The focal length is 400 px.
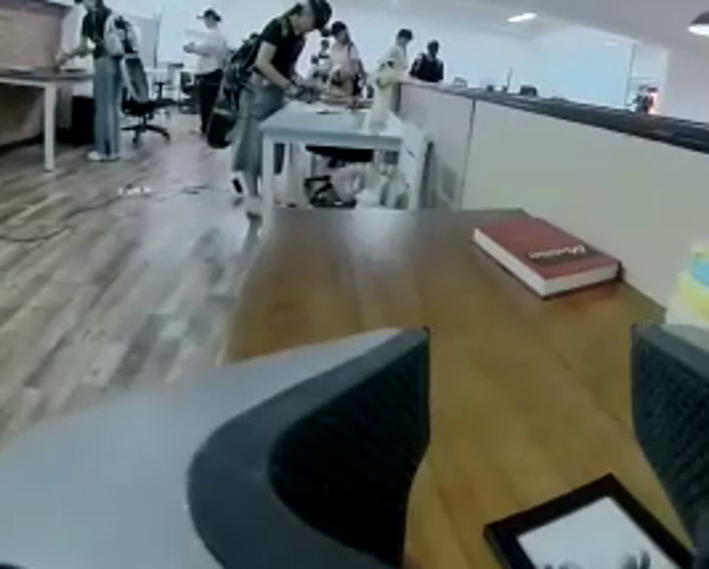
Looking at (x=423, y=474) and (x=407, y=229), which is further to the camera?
(x=407, y=229)

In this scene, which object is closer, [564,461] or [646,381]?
[646,381]

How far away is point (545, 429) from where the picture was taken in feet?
1.19

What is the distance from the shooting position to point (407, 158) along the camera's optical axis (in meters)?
1.65

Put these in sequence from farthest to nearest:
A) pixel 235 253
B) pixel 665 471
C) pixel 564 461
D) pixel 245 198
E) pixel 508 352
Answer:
pixel 245 198
pixel 235 253
pixel 508 352
pixel 564 461
pixel 665 471

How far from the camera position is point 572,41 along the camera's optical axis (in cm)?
391.1

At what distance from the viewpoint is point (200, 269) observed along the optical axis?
2299 mm

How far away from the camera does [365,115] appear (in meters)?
2.26

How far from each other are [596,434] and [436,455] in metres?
0.15

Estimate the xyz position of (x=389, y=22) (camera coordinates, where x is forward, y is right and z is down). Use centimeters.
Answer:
(443.3, 21.4, -321.8)

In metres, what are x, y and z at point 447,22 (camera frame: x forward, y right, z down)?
(4.276, 0.962, -3.246)

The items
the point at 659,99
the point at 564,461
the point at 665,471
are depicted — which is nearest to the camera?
the point at 665,471

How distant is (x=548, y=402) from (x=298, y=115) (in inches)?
84.18

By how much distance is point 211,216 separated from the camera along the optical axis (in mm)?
2942

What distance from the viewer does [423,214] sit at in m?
0.92

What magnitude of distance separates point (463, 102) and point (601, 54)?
4255mm

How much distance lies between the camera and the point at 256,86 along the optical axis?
247.0cm

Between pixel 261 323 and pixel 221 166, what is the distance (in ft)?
12.90

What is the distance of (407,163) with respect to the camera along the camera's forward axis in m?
1.64

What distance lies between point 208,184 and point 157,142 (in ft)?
5.90

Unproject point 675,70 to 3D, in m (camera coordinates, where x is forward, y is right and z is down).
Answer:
(3.371, 3.905, -2.515)

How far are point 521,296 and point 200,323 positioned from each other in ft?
5.22

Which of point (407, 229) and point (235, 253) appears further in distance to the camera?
point (235, 253)
